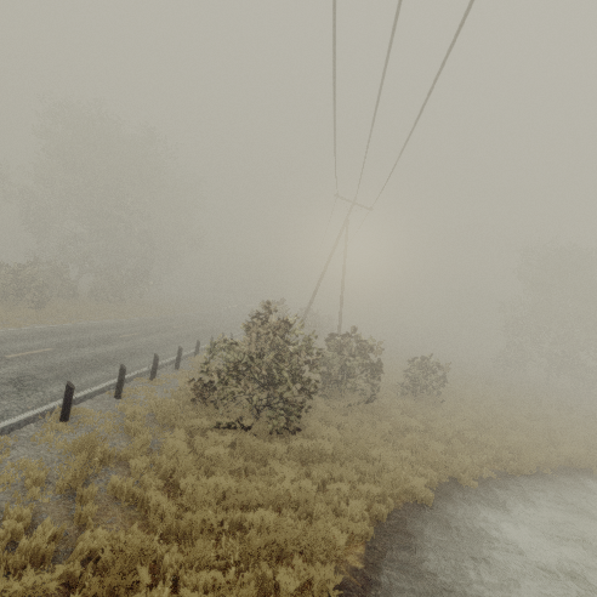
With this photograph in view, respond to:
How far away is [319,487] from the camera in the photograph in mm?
8955

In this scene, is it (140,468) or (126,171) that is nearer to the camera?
(140,468)

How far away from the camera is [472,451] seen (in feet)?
43.7

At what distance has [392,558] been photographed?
7.10m

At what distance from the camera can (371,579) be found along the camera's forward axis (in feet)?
21.1

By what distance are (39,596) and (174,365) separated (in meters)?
13.2

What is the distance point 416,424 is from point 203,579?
10.8 metres

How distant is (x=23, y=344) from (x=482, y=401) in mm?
22246

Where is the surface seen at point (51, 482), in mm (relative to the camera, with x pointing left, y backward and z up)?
(4501, -7125, -3379)

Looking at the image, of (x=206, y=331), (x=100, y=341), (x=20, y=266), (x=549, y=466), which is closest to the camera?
(x=549, y=466)

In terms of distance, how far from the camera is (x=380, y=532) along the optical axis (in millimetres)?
7854

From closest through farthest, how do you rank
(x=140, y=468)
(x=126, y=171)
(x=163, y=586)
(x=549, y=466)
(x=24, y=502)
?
(x=163, y=586) → (x=24, y=502) → (x=140, y=468) → (x=549, y=466) → (x=126, y=171)

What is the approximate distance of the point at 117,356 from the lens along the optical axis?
1655 cm

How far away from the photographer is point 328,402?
1618 cm

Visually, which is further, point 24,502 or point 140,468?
point 140,468

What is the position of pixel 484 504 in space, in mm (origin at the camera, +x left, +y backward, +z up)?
(-5029, -10204, -5561)

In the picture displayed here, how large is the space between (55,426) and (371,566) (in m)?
7.59

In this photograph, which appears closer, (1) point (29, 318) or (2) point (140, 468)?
(2) point (140, 468)

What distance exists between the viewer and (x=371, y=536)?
25.0 feet
